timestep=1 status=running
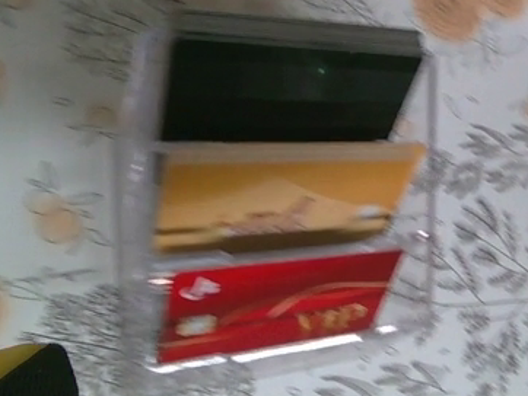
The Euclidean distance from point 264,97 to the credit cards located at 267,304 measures 72mm.
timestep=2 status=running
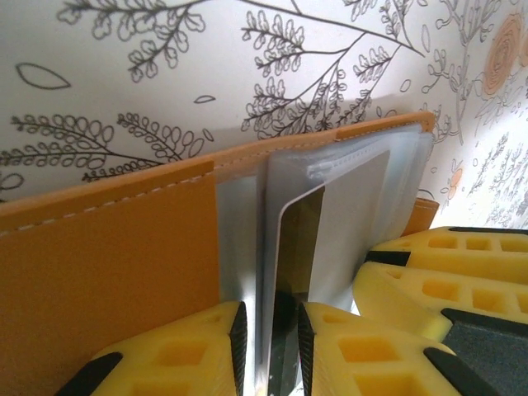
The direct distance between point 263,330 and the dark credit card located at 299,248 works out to 31mm.
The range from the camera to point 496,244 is 116mm.
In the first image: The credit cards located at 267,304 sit 201mm from the camera.
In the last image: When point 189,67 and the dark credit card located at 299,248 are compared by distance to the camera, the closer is point 189,67.
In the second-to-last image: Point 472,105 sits 280mm from the camera.
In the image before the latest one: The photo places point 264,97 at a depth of 178mm.
